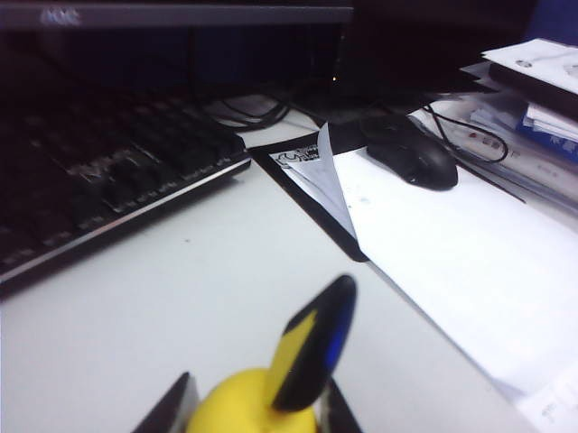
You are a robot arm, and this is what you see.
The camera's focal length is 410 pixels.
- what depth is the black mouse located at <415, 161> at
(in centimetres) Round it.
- 44 cm.
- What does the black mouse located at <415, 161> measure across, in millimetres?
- 57 mm.
